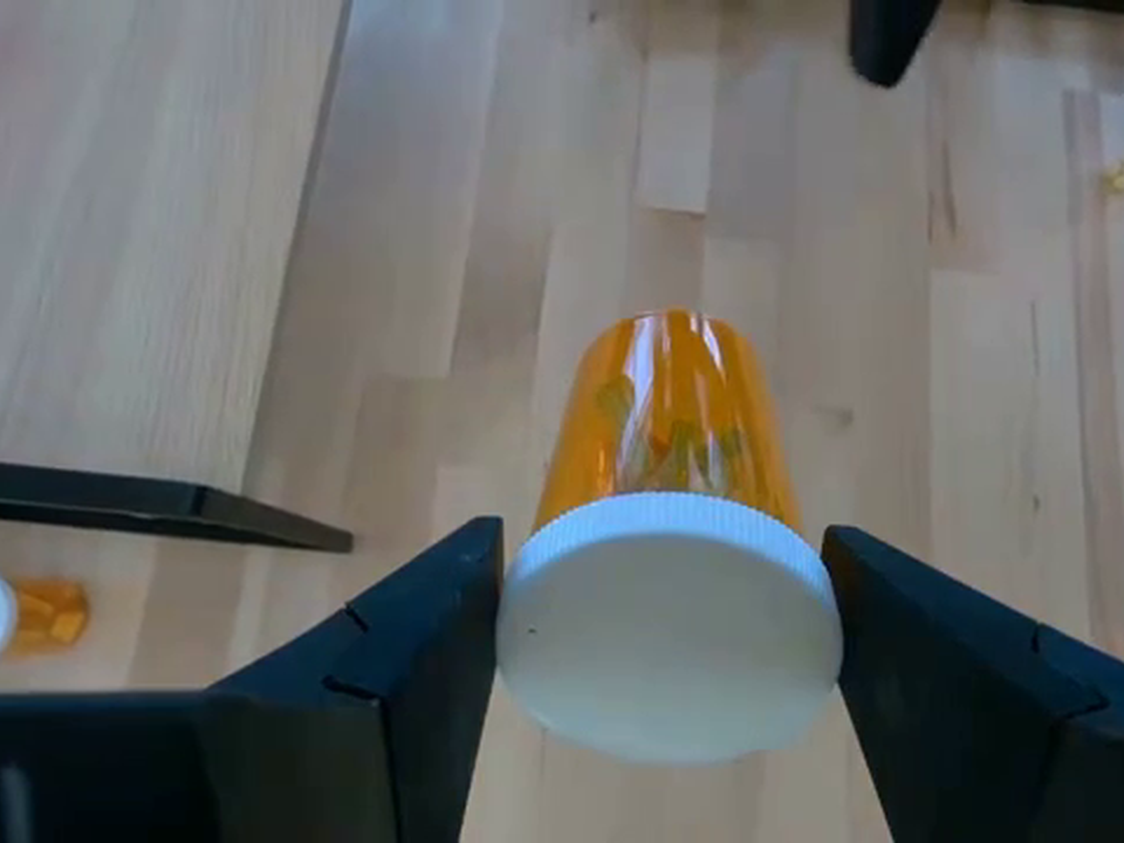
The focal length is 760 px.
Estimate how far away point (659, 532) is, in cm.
9.5
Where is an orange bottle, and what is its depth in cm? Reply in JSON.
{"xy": [666, 434], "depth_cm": 11.2}
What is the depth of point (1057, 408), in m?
0.458
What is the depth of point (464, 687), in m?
0.084
